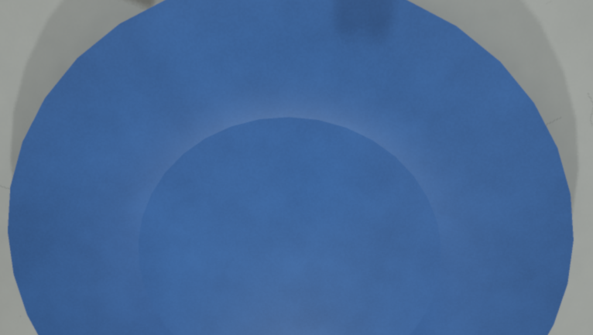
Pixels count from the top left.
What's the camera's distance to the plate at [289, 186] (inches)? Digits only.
6.8
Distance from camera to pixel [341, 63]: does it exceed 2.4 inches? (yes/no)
Yes.
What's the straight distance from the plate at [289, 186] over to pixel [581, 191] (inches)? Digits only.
4.8
